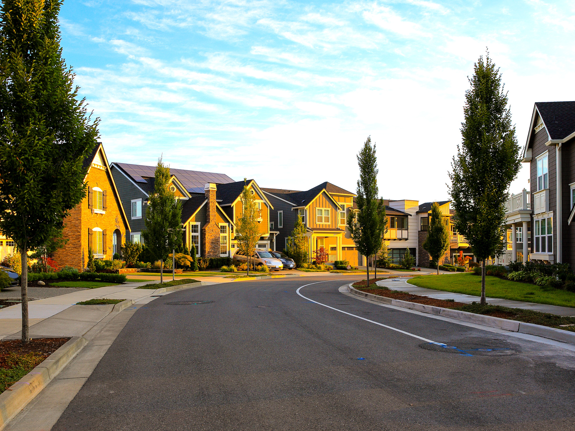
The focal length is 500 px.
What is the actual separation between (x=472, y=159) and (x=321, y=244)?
4059 cm

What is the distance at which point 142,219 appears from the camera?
47033 mm

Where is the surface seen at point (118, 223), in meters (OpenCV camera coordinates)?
(-12.66, 0.60, 38.03)

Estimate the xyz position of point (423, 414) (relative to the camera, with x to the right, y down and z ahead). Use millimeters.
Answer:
(1522, 2227, 5553)

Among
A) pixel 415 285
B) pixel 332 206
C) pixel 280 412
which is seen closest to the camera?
pixel 280 412

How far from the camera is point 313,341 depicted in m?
10.0

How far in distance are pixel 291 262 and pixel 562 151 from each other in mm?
27182

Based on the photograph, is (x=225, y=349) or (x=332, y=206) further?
(x=332, y=206)

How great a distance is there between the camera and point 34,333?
10617 mm

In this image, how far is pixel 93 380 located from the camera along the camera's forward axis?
7.39 meters

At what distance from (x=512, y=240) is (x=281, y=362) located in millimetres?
28321

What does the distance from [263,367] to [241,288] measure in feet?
58.0

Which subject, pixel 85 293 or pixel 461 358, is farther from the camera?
pixel 85 293

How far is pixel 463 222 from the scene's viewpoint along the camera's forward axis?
1473 cm

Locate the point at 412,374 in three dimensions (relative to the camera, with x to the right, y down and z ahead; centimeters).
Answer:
(185, 235, 733)

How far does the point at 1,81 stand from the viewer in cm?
877

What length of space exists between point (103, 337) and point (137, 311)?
4.77 meters

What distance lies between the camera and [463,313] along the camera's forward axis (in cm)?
1357

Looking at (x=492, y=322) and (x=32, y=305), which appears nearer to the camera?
(x=492, y=322)

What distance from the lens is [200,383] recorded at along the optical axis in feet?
22.9

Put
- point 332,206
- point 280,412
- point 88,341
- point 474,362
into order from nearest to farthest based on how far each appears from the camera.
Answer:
point 280,412, point 474,362, point 88,341, point 332,206

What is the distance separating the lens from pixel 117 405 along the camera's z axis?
20.0 feet

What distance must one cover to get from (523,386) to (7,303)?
1526 centimetres
